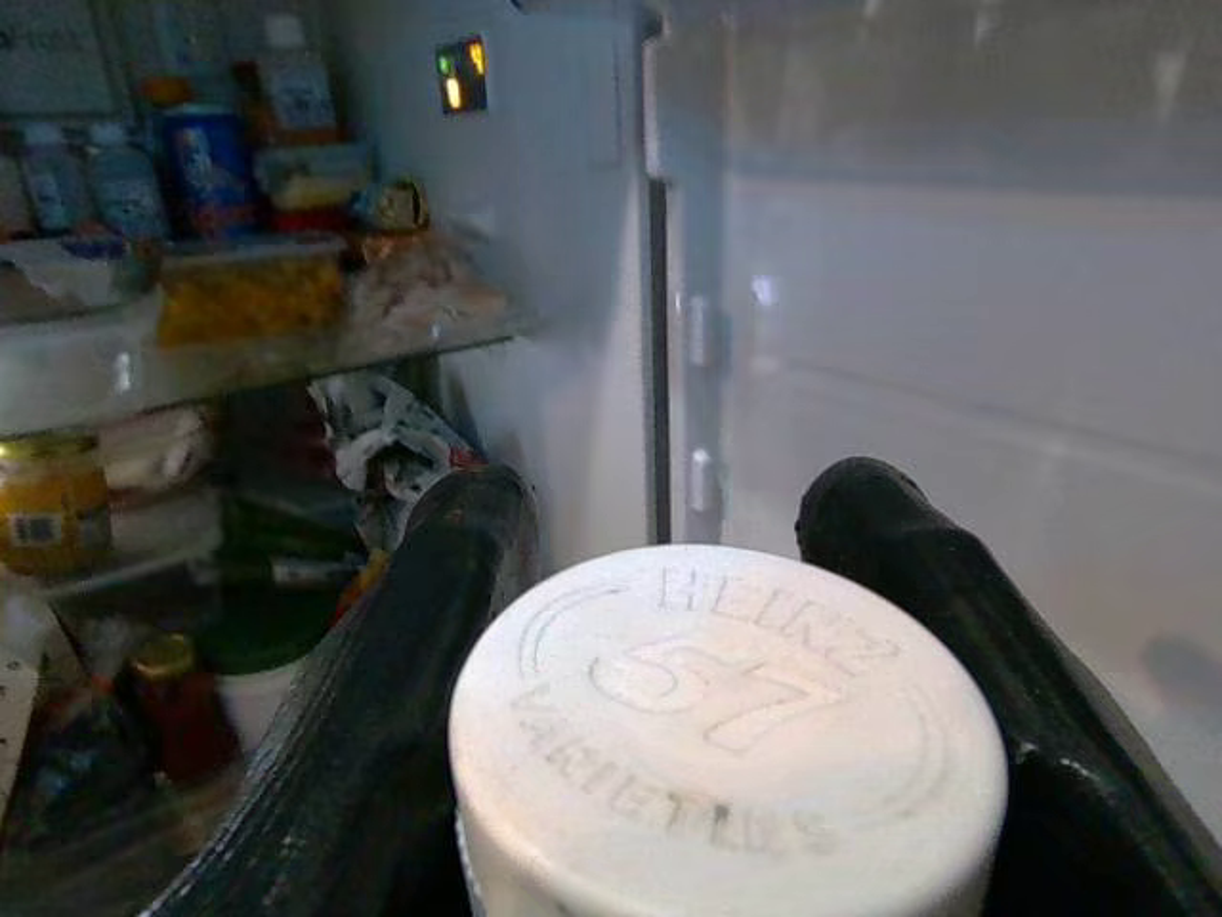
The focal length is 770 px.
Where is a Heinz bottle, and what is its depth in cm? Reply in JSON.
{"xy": [726, 734], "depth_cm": 5.6}
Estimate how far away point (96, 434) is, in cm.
53.8
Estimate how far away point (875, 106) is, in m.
0.283
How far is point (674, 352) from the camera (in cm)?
38.3
